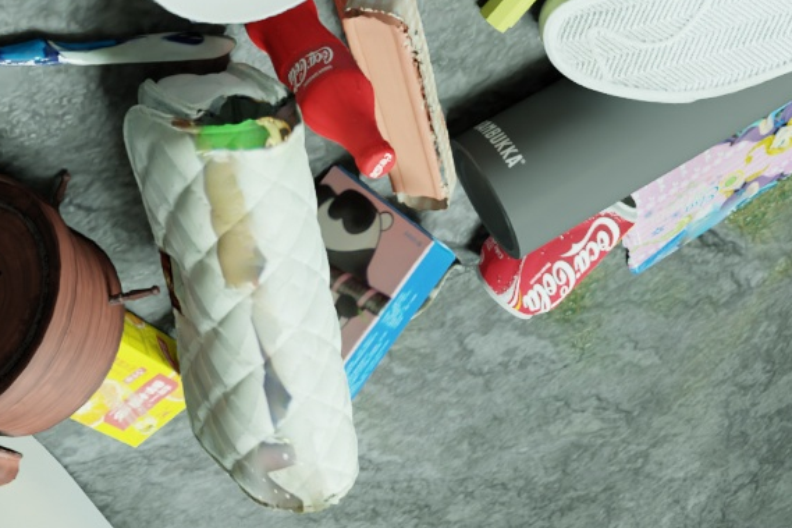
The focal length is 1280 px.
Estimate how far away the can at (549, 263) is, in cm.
84.9
